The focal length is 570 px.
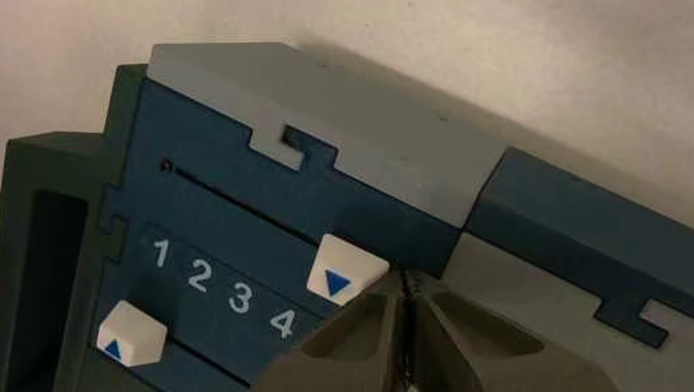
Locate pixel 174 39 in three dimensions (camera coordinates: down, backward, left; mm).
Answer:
(-71, -259, 78)

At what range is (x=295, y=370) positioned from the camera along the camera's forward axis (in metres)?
0.08

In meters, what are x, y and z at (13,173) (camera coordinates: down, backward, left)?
(-0.008, -0.193, 0.112)

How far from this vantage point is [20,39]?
0.29m

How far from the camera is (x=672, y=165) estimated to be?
19.6cm

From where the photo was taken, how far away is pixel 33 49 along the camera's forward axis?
0.29 m

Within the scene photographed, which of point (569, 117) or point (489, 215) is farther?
point (569, 117)

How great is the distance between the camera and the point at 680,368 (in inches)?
5.09

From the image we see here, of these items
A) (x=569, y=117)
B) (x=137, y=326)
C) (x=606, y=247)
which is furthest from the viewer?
(x=569, y=117)

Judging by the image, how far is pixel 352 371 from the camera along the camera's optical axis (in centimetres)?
8.4

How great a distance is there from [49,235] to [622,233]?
18.8cm

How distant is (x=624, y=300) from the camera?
0.13 m

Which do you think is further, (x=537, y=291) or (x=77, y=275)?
(x=77, y=275)

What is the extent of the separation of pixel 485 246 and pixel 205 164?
8.2cm

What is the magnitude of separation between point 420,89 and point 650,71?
8.3cm

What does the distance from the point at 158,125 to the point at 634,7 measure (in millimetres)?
161

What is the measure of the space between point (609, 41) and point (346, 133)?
0.11 meters

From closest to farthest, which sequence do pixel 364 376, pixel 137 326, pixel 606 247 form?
pixel 364 376
pixel 606 247
pixel 137 326

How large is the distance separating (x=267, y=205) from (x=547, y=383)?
9.7 cm

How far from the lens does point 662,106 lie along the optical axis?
0.632 ft

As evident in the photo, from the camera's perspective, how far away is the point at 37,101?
299 mm

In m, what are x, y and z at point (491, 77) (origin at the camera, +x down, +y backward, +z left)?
(-0.045, -0.212, -0.055)

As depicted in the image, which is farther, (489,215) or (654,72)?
(654,72)
